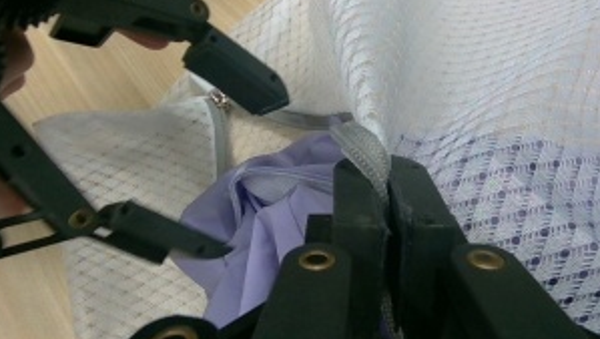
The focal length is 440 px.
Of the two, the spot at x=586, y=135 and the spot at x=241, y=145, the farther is the spot at x=241, y=145.
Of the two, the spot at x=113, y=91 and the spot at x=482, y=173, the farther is the spot at x=113, y=91.
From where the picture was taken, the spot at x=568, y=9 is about 21.9 cm away.
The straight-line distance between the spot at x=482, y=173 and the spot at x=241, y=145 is 12.3 cm.
